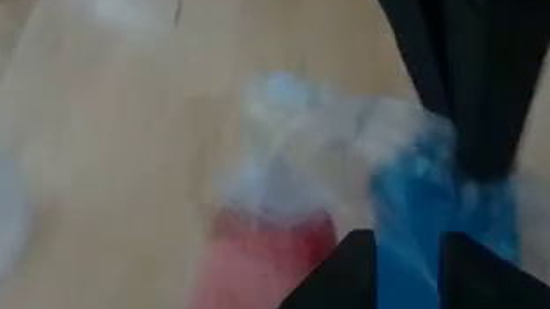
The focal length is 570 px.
Input: Estimate, in the real 3D scene, the distance from the spot at column 57, row 99 to the spot at column 147, row 285. No need to be exact.
Output: 0.16 meters
Input: Estimate, in the real 3D scene, the distance from the spot at column 503, row 82 to the spot at column 230, row 122. No need to be exact.
Output: 0.19 meters
Input: Estimate, in the real 3D scene, the distance from the spot at column 295, row 0 to the spot at column 92, row 241. No need to be exact.
Output: 0.17 meters
Input: The spot at column 92, row 241 is how far from the camera? No need to be exact.
Output: 0.29 meters
